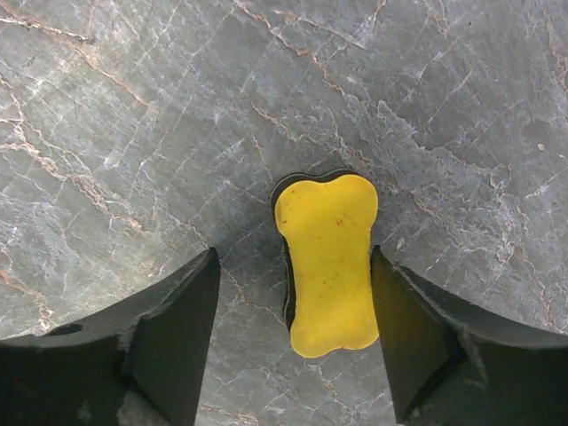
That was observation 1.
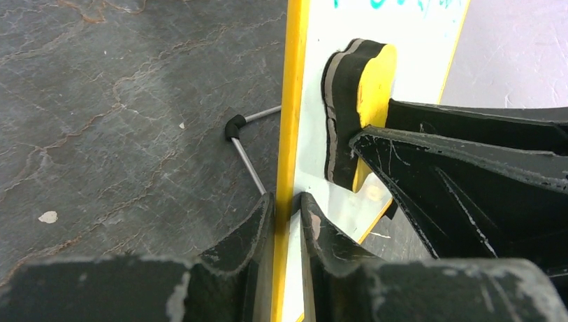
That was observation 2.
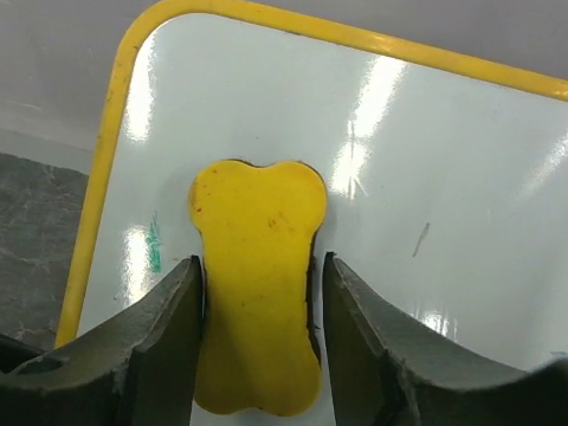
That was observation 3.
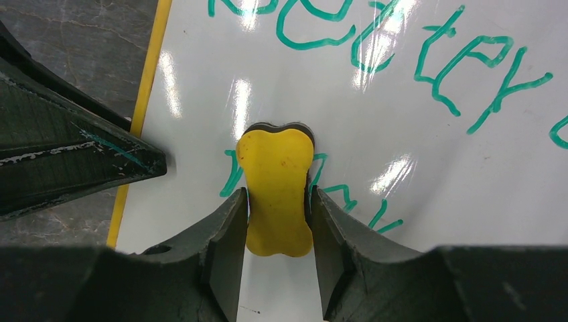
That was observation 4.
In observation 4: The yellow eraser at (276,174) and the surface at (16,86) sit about 0.111 metres from each other.
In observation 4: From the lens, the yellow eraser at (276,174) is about 0.144 metres away.
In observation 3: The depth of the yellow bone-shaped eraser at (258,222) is 0.140 metres.
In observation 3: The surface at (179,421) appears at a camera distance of 0.103 metres.
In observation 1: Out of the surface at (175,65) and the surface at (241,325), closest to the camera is the surface at (175,65).
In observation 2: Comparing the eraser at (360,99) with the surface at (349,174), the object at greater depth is the surface at (349,174).
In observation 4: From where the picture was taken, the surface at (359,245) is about 0.077 metres away.
